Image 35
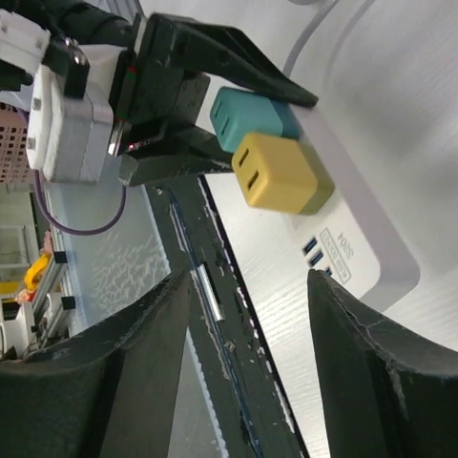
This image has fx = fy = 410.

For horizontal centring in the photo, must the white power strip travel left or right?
left
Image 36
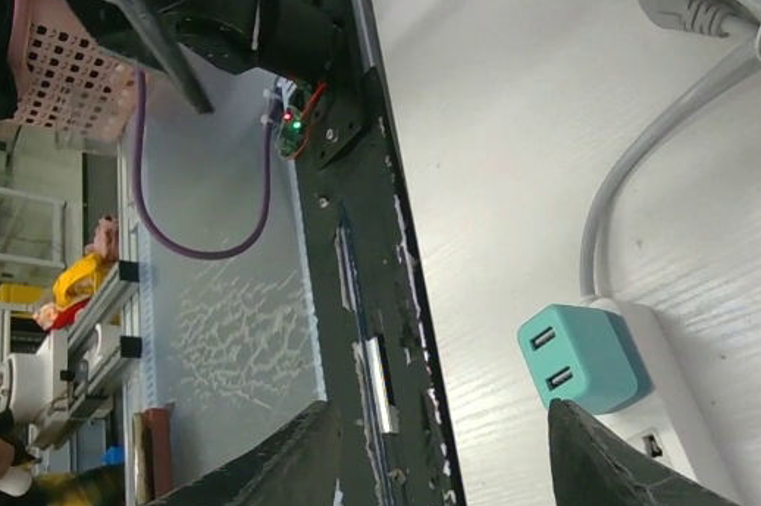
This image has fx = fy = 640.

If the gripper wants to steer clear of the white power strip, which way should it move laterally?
left
